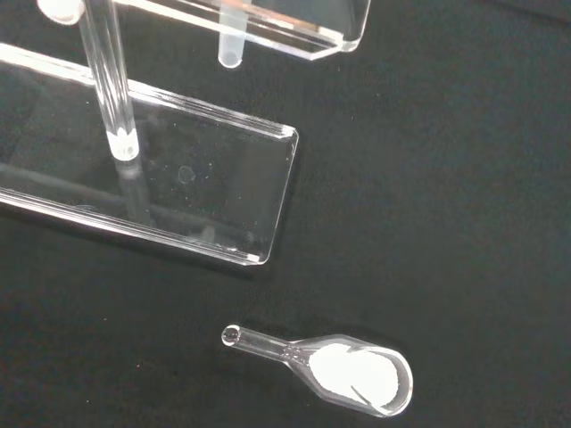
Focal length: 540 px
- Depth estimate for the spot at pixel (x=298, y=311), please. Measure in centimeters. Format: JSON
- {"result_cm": 31.6}
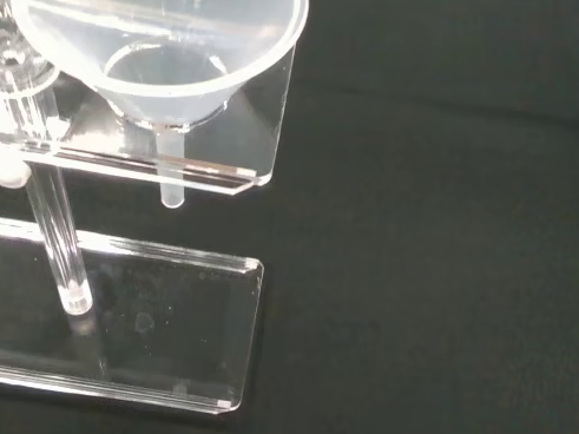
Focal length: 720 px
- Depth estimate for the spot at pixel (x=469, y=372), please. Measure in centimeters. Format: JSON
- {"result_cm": 41.1}
